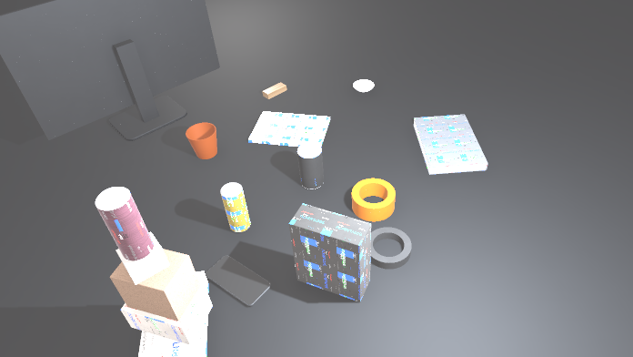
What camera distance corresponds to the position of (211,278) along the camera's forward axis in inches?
43.88

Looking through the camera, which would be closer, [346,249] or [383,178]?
[346,249]

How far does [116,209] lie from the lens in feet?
2.452

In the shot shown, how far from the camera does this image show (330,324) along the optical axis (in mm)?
1011

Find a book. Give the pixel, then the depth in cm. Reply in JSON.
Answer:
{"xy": [448, 145], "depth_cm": 138.9}

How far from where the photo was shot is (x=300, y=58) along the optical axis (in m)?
1.890

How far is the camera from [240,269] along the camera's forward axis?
1.128 metres

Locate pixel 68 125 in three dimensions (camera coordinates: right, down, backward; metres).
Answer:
(-0.747, -0.161, -1.467)

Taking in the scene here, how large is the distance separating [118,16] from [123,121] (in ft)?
1.168

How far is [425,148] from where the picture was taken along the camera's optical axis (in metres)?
1.383

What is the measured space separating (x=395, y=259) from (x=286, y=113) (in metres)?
0.704

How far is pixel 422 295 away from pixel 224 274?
462 mm

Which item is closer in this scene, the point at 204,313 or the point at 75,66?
the point at 204,313

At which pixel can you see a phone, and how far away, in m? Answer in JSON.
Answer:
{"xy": [238, 280], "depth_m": 1.103}

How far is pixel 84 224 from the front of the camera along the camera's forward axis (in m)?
1.284

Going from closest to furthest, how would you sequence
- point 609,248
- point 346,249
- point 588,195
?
1. point 346,249
2. point 609,248
3. point 588,195

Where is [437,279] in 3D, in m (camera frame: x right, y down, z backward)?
(0.280, 0.233, -1.076)

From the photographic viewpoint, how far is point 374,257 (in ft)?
3.628

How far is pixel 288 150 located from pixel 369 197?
0.320 metres

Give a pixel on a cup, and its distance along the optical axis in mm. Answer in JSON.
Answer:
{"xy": [203, 146], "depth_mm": 1409}
